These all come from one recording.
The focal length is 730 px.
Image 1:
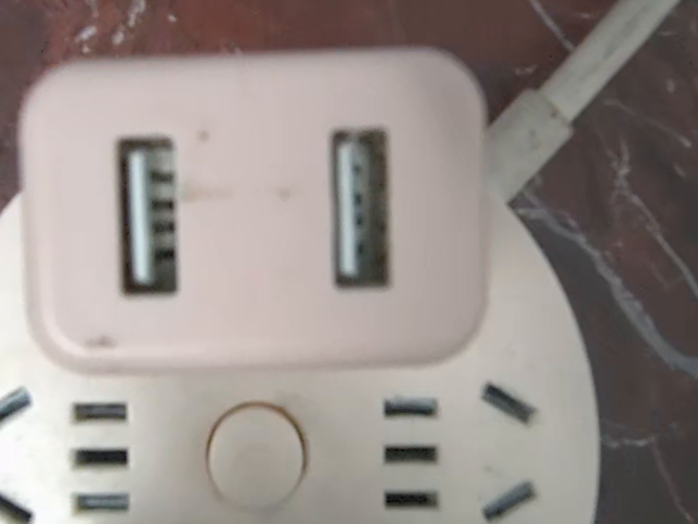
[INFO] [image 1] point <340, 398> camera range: 0.110 meters.
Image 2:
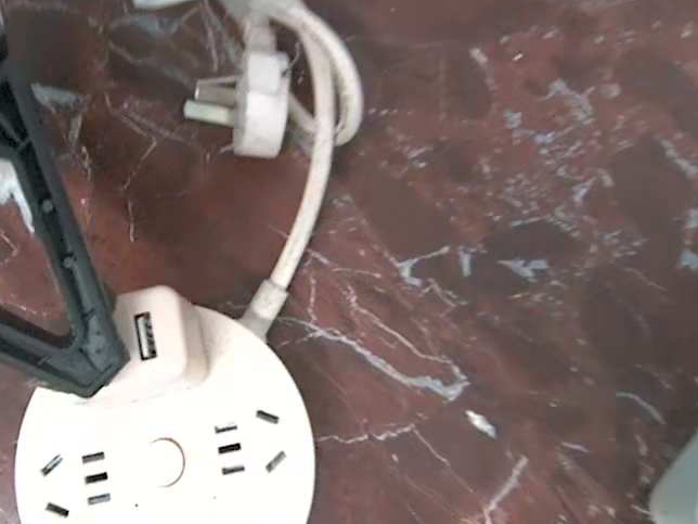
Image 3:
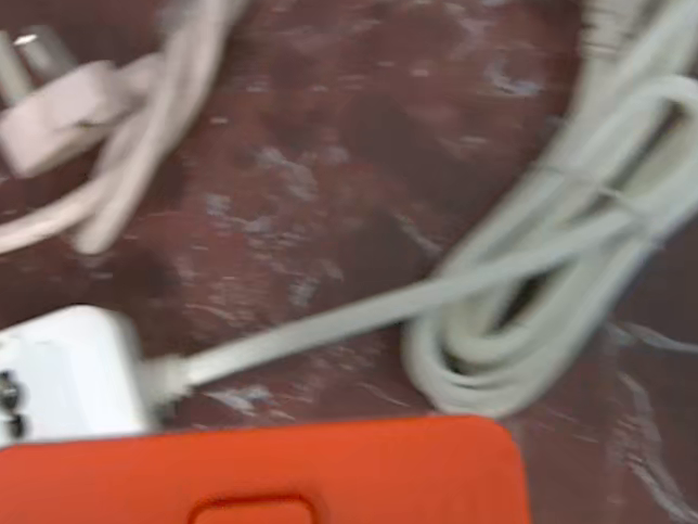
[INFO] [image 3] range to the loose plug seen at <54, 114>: 0.181 meters.
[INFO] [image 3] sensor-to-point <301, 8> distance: 0.235 meters.
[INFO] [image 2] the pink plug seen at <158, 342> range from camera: 0.201 meters.
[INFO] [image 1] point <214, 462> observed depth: 0.105 meters.
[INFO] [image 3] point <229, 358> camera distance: 0.203 meters.
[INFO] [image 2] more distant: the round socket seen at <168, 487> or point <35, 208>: The round socket seen at <168, 487>.
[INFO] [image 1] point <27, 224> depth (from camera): 0.060 meters.
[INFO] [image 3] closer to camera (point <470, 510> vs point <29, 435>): Point <470, 510>.
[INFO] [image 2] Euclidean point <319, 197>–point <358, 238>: 0.027 meters.
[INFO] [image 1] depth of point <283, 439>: 0.107 meters.
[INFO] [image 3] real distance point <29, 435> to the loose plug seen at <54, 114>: 0.077 meters.
